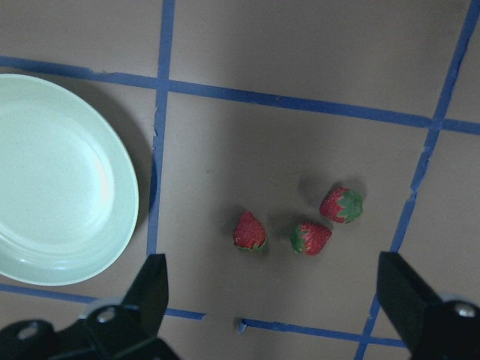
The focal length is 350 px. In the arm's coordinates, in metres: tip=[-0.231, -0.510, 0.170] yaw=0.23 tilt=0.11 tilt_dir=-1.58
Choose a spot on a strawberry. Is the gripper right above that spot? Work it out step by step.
Strawberry: pixel (340, 206)
Where the gripper would land: (267, 164)
Offset right in the image ≈ 0.062 m
Offset up in the image ≈ -0.030 m
Image right, in the arm's axes = (cos(yaw), sin(yaw)) = (cos(0.23), sin(0.23)) = (0.974, 0.228)
Image up, in the arm's axes = (-sin(yaw), cos(yaw)) = (-0.228, 0.974)
Move = offset right × image right + offset up × image up = 0.062 × (0.974, 0.228) + (-0.030) × (-0.228, 0.974) = (0.067, -0.015) m
New position = tip + move = (-0.231, -0.510) + (0.067, -0.015) = (-0.164, -0.525) m
Distance to move = √(0.067² + (-0.015)²) = 0.069 m
Lined up (within 0.02 m)? 0.069 ≥ 0.02, so no
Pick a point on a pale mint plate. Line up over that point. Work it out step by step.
Pale mint plate: pixel (69, 187)
Where the gripper would land: (267, 164)
Offset right in the image ≈ -0.184 m
Offset up in the image ≈ -0.019 m
Image right, in the arm's axes = (cos(yaw), sin(yaw)) = (cos(0.23), sin(0.23)) = (0.974, 0.228)
Image up, in the arm's axes = (-sin(yaw), cos(yaw)) = (-0.228, 0.974)
Move = offset right × image right + offset up × image up = -0.184 × (0.974, 0.228) + (-0.019) × (-0.228, 0.974) = (-0.175, -0.060) m
New position = tip + move = (-0.231, -0.510) + (-0.175, -0.060) = (-0.406, -0.570) m
Distance to move = √((-0.175)² + (-0.060)²) = 0.185 m
Lined up already (within 0.02 m)? 0.185 ≥ 0.02, so no
